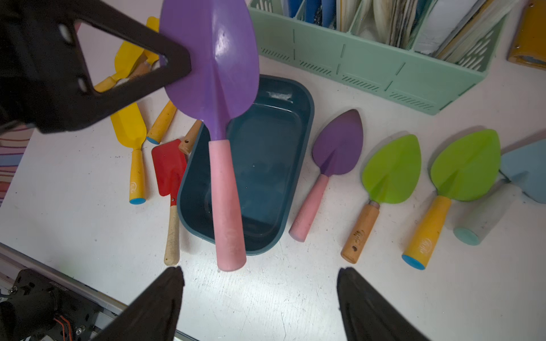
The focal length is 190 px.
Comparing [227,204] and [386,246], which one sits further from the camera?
[386,246]

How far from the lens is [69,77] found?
0.317 feet

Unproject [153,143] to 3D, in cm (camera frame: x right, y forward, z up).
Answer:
(-22.4, 38.7, 4.9)

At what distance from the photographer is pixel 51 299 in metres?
0.336

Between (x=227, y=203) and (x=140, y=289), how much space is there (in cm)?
30.7

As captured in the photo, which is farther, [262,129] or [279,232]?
[262,129]

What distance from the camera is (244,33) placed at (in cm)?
14.5

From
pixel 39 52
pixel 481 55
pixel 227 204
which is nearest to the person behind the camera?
pixel 39 52

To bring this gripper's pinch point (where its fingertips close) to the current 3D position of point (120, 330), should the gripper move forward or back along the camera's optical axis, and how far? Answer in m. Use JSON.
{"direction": "back", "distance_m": 0.036}

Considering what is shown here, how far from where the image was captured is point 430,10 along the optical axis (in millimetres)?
261

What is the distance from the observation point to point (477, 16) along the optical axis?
0.781ft

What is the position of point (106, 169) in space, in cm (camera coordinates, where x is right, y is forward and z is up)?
(-32.5, 39.4, 0.1)

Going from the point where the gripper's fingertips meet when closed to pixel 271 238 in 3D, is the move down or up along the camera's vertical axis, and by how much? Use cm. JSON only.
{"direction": "down", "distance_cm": 4.1}

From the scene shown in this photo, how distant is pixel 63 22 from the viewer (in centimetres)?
9.2

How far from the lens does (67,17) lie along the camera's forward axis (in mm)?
93

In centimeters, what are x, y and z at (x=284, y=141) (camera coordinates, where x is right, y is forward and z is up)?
(3.5, 33.8, 4.7)

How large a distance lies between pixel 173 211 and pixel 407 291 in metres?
0.373

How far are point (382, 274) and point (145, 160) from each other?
0.452 meters

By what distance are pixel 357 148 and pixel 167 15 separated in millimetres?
288

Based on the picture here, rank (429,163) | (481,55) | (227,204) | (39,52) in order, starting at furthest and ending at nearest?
(429,163)
(481,55)
(227,204)
(39,52)

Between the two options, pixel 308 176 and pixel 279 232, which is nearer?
pixel 279 232

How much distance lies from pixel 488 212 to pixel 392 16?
0.273 meters

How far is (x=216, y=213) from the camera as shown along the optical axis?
0.515 ft

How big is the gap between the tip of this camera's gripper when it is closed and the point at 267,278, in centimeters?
23.3

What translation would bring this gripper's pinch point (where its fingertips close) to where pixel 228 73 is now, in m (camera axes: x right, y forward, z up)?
(-0.029, 0.059, 0.123)

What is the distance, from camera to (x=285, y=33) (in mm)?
307

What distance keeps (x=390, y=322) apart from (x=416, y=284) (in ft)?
0.946
